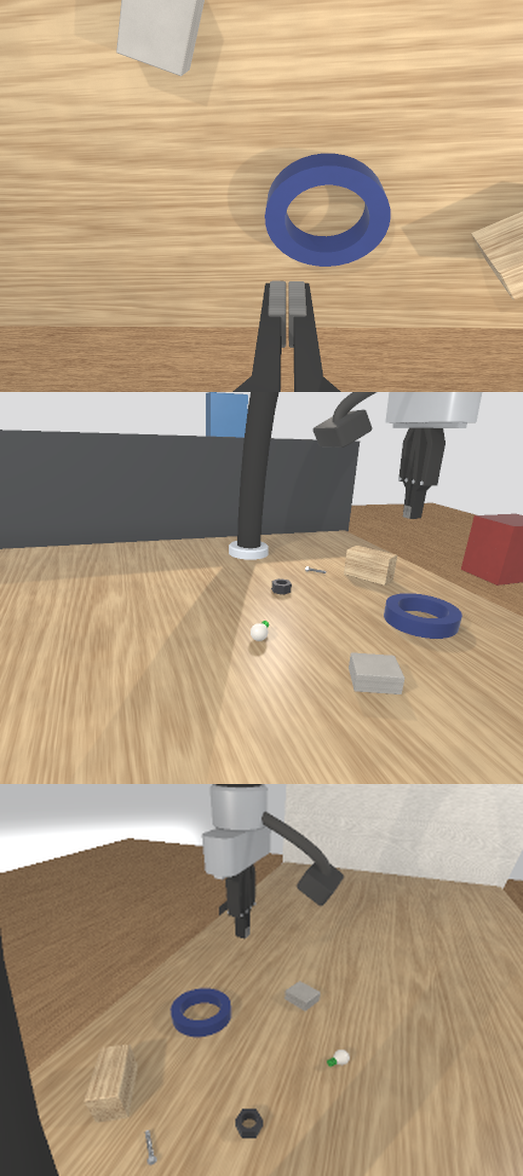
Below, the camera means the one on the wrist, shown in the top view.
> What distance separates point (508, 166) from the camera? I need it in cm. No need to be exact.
28cm.
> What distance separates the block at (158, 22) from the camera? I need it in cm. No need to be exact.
22cm.
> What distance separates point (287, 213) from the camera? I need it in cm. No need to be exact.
33cm.
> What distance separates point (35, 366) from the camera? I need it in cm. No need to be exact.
209cm.
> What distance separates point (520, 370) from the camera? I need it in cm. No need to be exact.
171cm.
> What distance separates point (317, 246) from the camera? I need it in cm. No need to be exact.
33cm.
